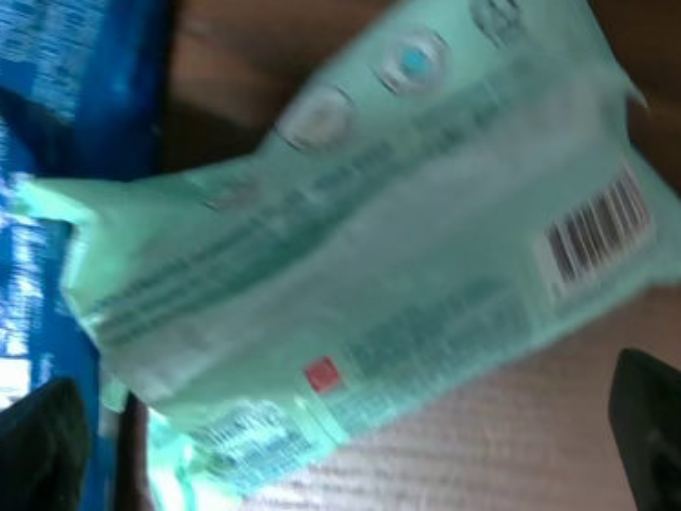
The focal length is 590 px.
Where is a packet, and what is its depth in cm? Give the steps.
Pixel: (307, 281)
Edges: (105, 360), (623, 72)
Size in pixels = √((623 - 105)² + (360 - 72)²) = 593 px
Physical size ≈ 10.5 cm
Depth = focal length × physical size / size in pixels = 590 × 10.5 / 593 = 10.4 cm
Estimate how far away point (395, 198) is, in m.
0.098
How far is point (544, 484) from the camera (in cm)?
13.4
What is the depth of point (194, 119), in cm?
13.5
